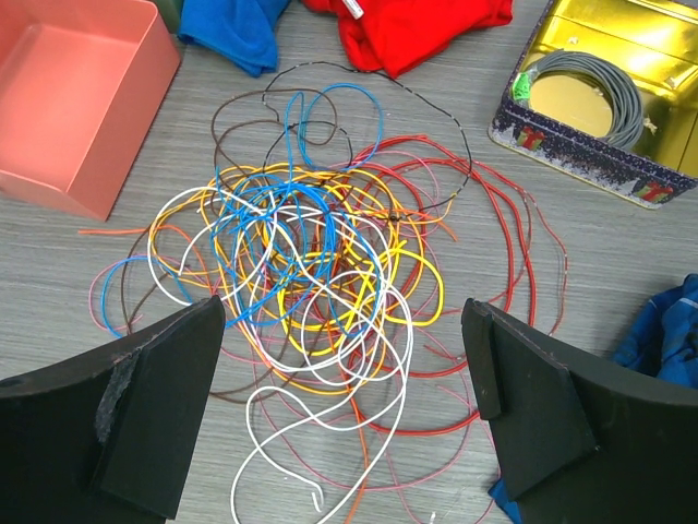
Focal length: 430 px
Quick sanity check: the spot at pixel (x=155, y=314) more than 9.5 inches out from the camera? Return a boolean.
true
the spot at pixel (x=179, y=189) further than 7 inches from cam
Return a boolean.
true
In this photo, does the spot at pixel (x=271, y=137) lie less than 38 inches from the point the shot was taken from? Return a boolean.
true
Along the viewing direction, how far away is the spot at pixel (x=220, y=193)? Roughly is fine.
About 14 inches from the camera.
